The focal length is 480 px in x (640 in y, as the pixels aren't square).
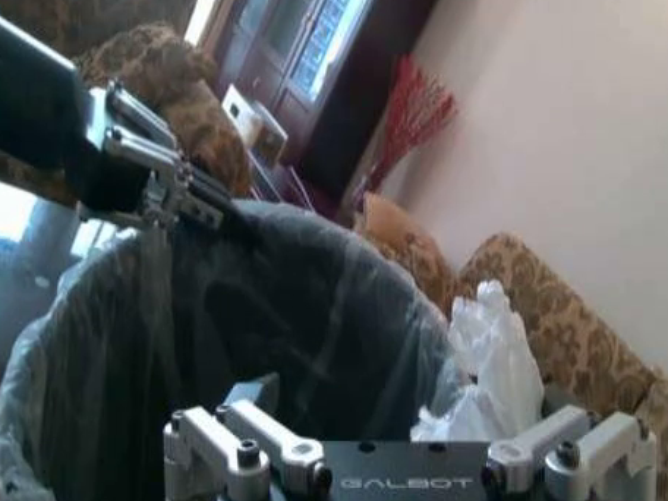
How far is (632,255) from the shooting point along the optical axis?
1876 mm

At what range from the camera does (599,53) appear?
83.59 inches

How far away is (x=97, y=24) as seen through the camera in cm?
176.2

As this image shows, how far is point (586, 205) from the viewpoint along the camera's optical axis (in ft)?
6.696

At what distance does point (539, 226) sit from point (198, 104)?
5.103ft

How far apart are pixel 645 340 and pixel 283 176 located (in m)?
1.721

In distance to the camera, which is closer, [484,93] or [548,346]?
[548,346]

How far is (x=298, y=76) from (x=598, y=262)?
1.962 metres

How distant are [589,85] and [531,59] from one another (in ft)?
1.122

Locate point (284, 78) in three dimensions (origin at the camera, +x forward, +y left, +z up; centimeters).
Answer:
(313.8, 31.5, 85.1)

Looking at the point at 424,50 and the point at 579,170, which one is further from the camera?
the point at 424,50

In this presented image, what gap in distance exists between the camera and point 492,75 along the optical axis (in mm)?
2516

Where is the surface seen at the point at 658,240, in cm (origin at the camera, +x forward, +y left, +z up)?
(181.8, -130.7, 2.8)

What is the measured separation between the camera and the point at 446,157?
2633 millimetres

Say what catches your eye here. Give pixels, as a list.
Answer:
- bin (186,358)

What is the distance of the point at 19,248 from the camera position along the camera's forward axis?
2.677 ft

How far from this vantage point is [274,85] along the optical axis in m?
3.226

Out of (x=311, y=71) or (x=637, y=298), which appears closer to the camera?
(x=637, y=298)
